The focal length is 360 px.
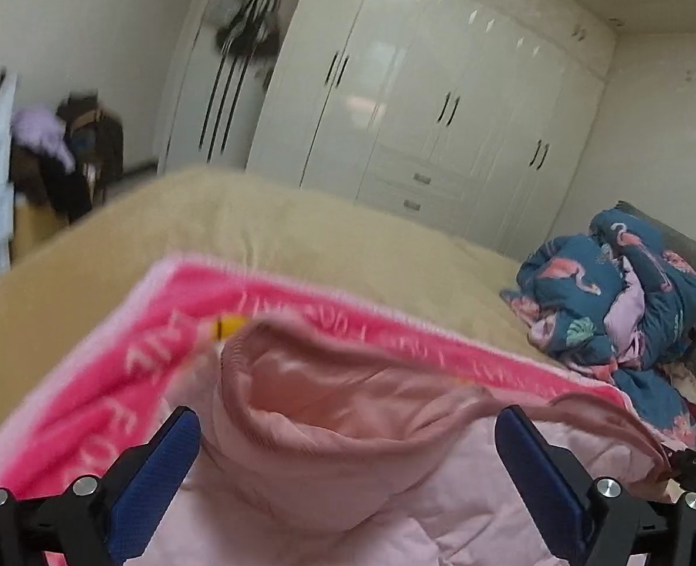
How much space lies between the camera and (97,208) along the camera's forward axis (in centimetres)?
163.0

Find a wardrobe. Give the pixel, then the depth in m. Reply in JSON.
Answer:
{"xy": [435, 84], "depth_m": 2.152}

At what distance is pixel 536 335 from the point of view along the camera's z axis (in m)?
0.85

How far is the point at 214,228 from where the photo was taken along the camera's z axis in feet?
2.71

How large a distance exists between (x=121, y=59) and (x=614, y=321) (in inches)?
113.17

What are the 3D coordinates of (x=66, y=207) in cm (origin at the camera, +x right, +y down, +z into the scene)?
(-112.6, -33.1, 111.1)

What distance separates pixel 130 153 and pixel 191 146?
584 millimetres

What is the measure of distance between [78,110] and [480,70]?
248.7cm

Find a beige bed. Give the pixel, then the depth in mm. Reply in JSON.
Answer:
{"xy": [288, 231], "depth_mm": 972}

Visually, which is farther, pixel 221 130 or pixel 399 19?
pixel 221 130

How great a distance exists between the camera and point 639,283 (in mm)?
903

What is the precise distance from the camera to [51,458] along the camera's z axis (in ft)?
0.70

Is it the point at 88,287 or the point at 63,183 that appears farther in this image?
the point at 63,183

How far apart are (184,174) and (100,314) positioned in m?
0.91

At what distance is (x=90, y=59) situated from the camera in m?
1.38

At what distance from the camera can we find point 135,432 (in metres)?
0.29

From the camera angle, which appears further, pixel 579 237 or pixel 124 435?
pixel 579 237

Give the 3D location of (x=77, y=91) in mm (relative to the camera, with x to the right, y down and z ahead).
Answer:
(-1508, -1124, 1402)

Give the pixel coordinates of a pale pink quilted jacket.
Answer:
(347, 555)

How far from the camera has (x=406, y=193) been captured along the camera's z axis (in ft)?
8.23

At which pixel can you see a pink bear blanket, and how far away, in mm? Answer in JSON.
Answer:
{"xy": [83, 408], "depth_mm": 276}
